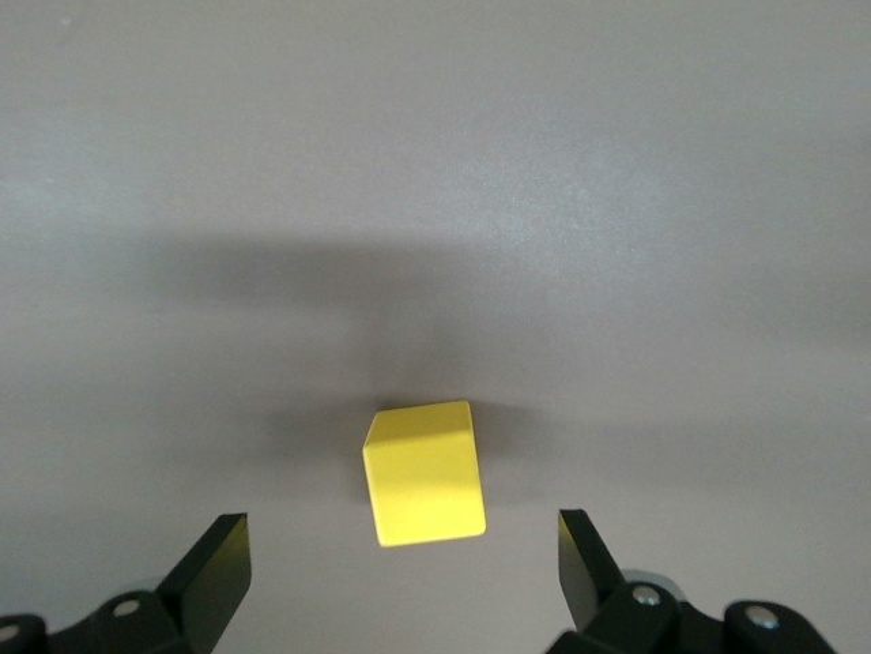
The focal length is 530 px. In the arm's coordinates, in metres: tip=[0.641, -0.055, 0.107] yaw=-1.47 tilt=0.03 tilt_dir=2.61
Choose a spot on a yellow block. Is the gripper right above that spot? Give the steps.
Yellow block: at (418, 448)
Going straight down, the gripper lands at: (415, 447)
Error right in the picture ≈ 0.002 m
Error up in the picture ≈ -0.001 m
Picture right, in the arm's axes = (cos(yaw), sin(yaw)) = (cos(-1.47), sin(-1.47)) = (0.101, -0.995)
Picture up, in the arm's axes = (-sin(yaw), cos(yaw)) = (0.995, 0.101)
Move = error right × picture right + error up × picture up = 0.002 × (0.101, -0.995) + (-0.001) × (0.995, 0.101) = (-0.001, -0.002) m
Goal = tip + move = (0.641, -0.055) + (-0.001, -0.002) = (0.640, -0.057) m
Length of the move = √((-0.001)² + (-0.002)²) = 0.002 m
Lined up (within 0.02 m)? 0.002 < 0.02, so yes
